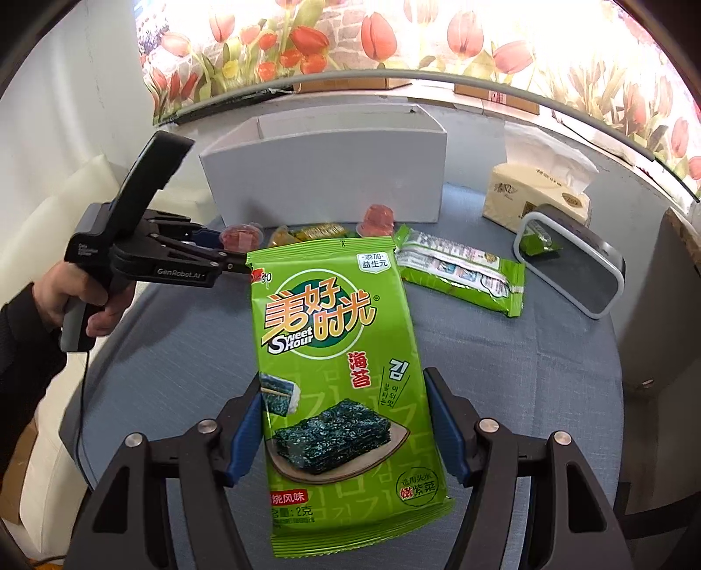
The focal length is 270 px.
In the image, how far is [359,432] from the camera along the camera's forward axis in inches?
3.73

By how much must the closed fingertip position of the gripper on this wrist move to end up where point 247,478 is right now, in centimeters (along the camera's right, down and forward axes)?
(-7.1, 8.9, 2.4)

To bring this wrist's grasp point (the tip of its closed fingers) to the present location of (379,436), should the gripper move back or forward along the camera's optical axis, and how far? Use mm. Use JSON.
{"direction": "back", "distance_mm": 35}

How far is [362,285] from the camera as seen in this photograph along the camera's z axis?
0.405 feet

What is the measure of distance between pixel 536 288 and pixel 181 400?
0.37 meters

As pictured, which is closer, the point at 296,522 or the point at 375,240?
the point at 296,522

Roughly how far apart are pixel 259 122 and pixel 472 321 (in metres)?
0.46

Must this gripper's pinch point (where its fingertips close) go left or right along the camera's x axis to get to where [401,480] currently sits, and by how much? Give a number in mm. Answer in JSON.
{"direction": "right", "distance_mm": 20}

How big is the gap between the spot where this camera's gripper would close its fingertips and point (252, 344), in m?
0.13

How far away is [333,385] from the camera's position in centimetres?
10.4

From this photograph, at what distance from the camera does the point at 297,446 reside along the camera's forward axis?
9.1cm

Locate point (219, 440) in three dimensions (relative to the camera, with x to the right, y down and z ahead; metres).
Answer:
(-0.040, 0.044, 0.071)

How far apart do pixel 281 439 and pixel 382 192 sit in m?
0.28

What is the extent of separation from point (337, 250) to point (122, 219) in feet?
0.50

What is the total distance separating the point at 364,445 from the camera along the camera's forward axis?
9.3 centimetres

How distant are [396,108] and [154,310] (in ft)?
1.53

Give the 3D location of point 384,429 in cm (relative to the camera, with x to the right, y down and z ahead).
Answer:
(1.5, 4.9, 9.6)

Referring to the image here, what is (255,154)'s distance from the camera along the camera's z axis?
10.08 inches

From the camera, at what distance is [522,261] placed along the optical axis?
0.854 feet

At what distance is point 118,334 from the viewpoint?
0.24m

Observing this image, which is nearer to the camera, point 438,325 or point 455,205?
point 438,325

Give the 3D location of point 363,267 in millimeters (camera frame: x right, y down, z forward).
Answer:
(8, -17, 128)

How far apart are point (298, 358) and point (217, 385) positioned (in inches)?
5.42

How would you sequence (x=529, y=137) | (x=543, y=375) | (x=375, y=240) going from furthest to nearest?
(x=529, y=137)
(x=543, y=375)
(x=375, y=240)

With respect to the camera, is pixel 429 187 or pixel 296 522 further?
pixel 429 187

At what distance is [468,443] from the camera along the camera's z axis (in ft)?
0.22

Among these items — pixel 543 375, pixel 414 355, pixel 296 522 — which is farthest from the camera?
pixel 543 375
